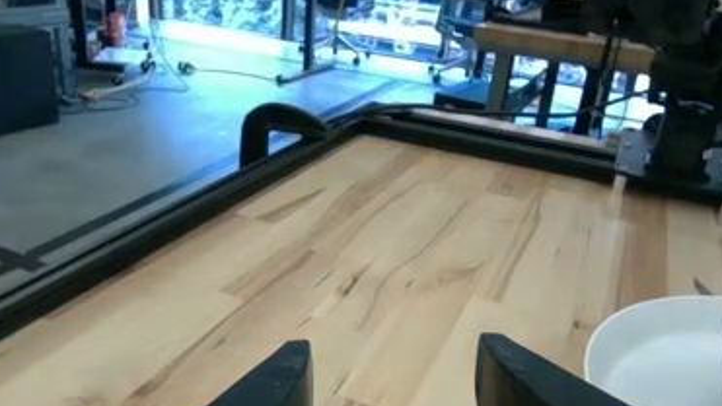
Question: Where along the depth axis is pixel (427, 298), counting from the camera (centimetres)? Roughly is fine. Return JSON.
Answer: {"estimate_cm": 45}

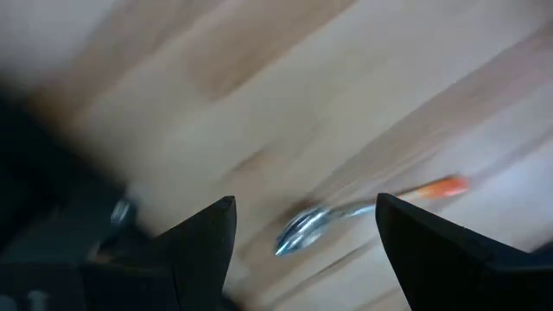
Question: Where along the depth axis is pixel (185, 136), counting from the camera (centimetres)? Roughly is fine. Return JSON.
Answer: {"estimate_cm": 19}

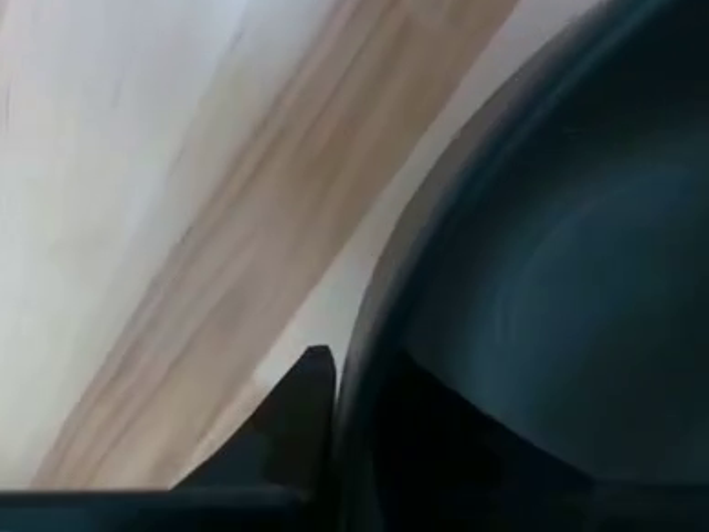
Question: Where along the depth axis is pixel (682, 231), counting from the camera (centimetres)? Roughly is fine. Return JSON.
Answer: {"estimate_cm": 13}

